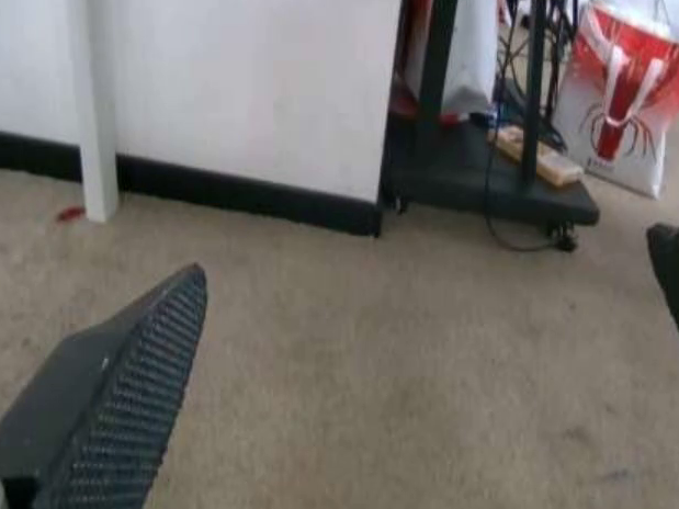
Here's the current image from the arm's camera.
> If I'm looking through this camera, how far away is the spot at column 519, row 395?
26.7 inches
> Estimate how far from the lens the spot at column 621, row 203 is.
46.0 inches
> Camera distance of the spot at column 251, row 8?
30.8 inches
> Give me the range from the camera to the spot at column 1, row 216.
31.8 inches
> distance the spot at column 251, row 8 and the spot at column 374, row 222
12.6 inches
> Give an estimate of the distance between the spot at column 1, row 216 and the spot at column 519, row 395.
29.7 inches
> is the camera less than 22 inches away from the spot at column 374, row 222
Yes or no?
no
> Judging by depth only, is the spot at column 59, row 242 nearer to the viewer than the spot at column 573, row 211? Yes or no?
yes
